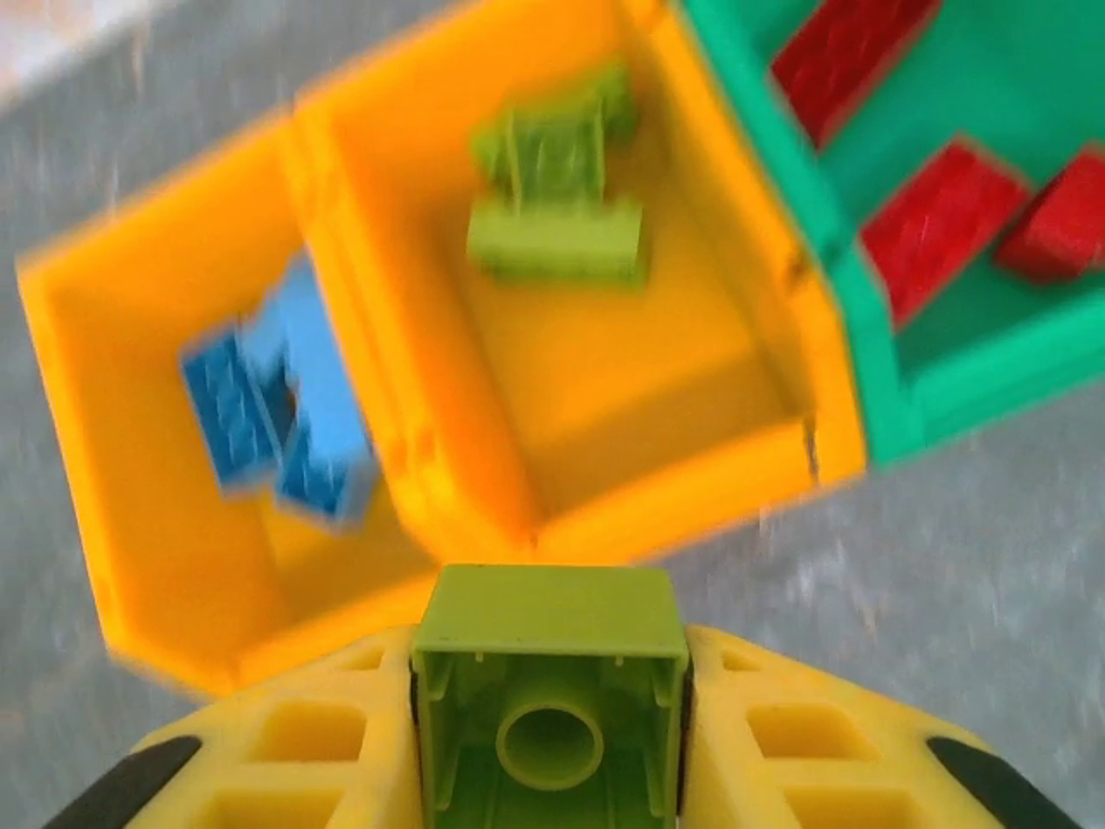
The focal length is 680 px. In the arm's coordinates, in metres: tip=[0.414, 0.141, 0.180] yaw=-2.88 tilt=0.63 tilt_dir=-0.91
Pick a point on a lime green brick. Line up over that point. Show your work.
Lime green brick: pixel (549, 648)
Going straight down, the gripper lands at: (562, 662)
Gap right in the picture ≈ 0.003 m
Gap up in the picture ≈ 0.006 m
Picture right, in the arm's axes = (cos(yaw), sin(yaw)) = (cos(-2.88), sin(-2.88)) = (-0.966, -0.259)
Picture up, in the arm's axes = (-sin(yaw), cos(yaw)) = (0.259, -0.966)
Move = gap right × picture right + gap up × picture up = 0.003 × (-0.966, -0.259) + 0.006 × (0.259, -0.966) = (-0.001, -0.007) m
Goal = tip + move = (0.414, 0.141) + (-0.001, -0.007) = (0.413, 0.134) m
Distance to move = √((-0.001)² + (-0.007)²) = 0.007 m
Lined up before moving (within 0.02 m)? 0.007 < 0.02, so yes
